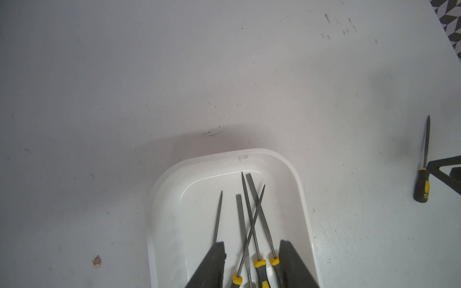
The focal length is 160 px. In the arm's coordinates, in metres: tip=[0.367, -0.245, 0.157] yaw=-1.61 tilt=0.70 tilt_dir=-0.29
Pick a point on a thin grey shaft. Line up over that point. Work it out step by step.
Thin grey shaft: pixel (248, 175)
Spot straight below the gripper: (219, 209)
Gap right in the image: about 0.045 m
Gap up in the image: about 0.046 m
Image right, in the arm's axes = (cos(yaw), sin(yaw)) = (cos(-1.61), sin(-1.61)) = (-0.039, -0.999)
Image up, in the arm's axes = (-sin(yaw), cos(yaw)) = (0.999, -0.039)
Move = gap right * image right + gap up * image up = 0.045 * (-0.039, -0.999) + 0.046 * (0.999, -0.039) = (0.044, -0.047) m
New position = tip + move = (0.367, -0.245) + (0.044, -0.047) = (0.411, -0.292) m
Distance to move = sqrt(0.044^2 + (-0.047)^2) = 0.064 m
Already lined up (within 0.02 m)? 0.064 >= 0.02, so no
